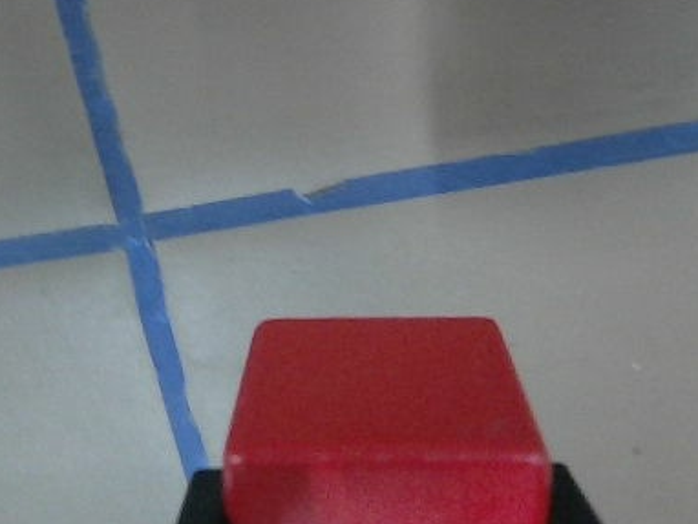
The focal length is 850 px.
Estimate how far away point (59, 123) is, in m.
0.268
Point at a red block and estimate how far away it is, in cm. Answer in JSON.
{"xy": [390, 466], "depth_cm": 12.7}
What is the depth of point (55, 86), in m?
0.264
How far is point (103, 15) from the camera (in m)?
0.254
